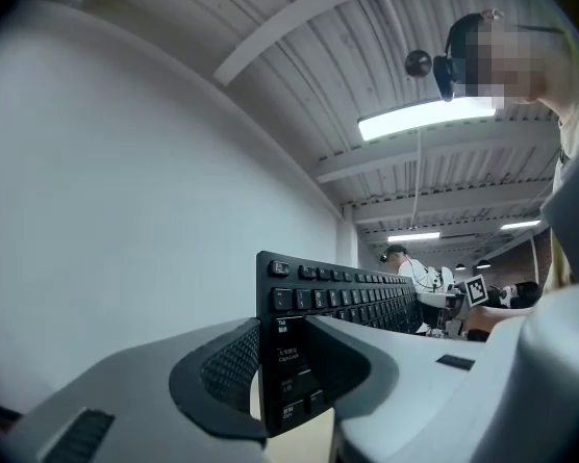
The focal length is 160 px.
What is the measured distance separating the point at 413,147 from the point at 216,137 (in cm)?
207.5

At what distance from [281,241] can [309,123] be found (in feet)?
4.804

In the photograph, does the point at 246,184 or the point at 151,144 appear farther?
the point at 246,184

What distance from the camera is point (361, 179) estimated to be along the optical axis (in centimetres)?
258.0

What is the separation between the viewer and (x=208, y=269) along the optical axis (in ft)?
3.256

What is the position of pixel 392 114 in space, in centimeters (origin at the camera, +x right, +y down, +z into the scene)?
(74.2, -85.1, 87.8)

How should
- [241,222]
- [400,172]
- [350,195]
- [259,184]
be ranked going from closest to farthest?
[241,222] < [259,184] < [400,172] < [350,195]

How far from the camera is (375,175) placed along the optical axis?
7.915 ft

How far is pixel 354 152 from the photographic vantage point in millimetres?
1935

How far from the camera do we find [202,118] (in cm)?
99.7

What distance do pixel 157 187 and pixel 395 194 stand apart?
140.05 inches

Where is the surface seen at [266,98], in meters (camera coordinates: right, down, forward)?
(-0.242, -1.438, 1.396)

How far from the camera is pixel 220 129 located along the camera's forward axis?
3.722ft

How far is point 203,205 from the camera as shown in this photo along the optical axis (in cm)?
100.6

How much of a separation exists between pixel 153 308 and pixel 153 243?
0.373 meters

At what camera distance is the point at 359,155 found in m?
1.864

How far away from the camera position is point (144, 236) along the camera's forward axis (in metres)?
0.681

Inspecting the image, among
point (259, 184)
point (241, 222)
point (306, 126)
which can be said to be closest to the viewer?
point (241, 222)

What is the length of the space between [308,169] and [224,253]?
1.618 meters

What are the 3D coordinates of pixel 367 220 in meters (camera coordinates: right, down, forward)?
(1.707, -0.262, 3.262)

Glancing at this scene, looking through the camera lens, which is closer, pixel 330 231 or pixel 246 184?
pixel 246 184

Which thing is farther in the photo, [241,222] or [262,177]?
[262,177]

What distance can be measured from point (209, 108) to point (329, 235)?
8.149ft
